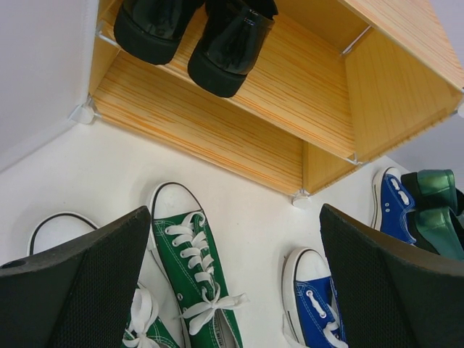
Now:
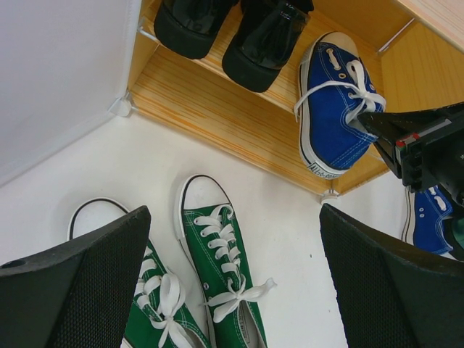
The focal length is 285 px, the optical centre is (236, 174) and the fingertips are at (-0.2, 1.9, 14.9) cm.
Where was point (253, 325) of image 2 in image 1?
[229, 333]
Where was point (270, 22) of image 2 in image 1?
[234, 28]
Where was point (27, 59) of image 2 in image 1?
out of view
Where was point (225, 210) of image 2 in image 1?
[197, 217]
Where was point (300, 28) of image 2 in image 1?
[265, 34]
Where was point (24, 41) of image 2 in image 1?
out of view
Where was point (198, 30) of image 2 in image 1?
[160, 36]
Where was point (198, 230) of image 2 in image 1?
[169, 240]
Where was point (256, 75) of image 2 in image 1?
[222, 80]
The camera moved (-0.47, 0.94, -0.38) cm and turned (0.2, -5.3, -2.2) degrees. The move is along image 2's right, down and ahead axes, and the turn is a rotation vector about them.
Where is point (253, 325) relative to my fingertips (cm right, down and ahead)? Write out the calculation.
Same point in image 1: (229, 333)
Lens distortion: small
Corrected for the turn = (229, 333) rotated by (-0.2, 5.3, 2.2) degrees = (249, 335)
Shift in y = 335 - 325 = 10 px
Pixels from centre = 335 - 174 = 161 px
Depth = (focal length · move down - pixels from centre · move ahead) / shift = (285 · 0.94 - 161 · (-0.38)) / 10 = (267.9 - (-61.18)) / 10 = 329.08 / 10 = 32.9 cm
Right of the camera ≈ 2.0 cm
Down from the camera ≈ 17.6 cm
From the fingertips = (right, down, depth) - fingertips = (2.0, 17.6, 32.9) - (-0.2, 1.9, 14.9) = (2.2, 15.7, 18.0) cm
Between the fingers? no
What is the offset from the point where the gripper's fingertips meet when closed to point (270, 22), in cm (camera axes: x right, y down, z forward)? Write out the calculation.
Same point in image 1: (234, 28)
Lens distortion: small
Corrected for the turn = (234, 28) rotated by (-0.2, 5.3, 2.2) degrees = (266, 29)
Shift in y = 29 - 22 = 7 px, too small to triangulate
Estimated depth ≈ 30.1 cm
Right of the camera = (x - centre x) · depth / focal length = (270 - 236) · 30.1 / 285 = 3.6 cm
Down from the camera = (y - centre y) · depth / focal length = (22 - 174) · 30.1 / 285 = -16.1 cm
From the fingertips = (right, down, depth) - fingertips = (3.6, -16.1, 30.1) - (-0.2, 1.9, 14.9) = (3.8, -18.0, 15.2) cm
Between the fingers? no
